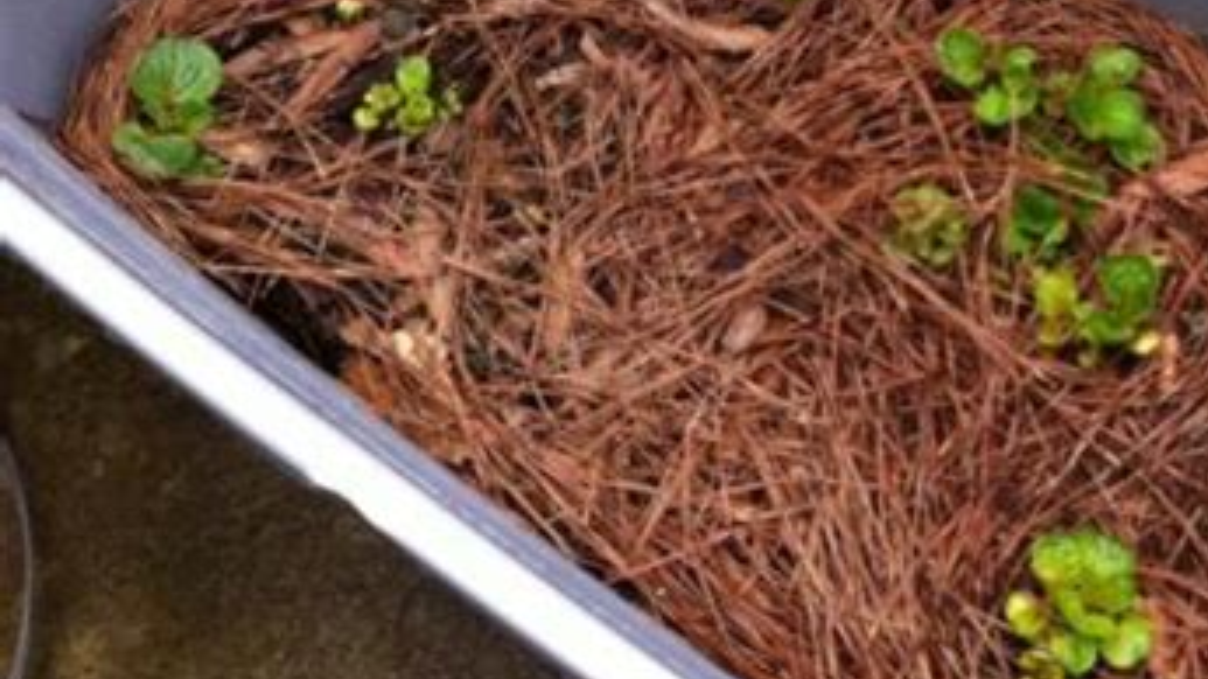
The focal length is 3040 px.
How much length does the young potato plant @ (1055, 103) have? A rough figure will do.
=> 0.1 metres.
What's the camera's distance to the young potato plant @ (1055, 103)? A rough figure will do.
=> 1.4 metres.
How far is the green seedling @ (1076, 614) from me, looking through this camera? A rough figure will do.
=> 1.3 metres.
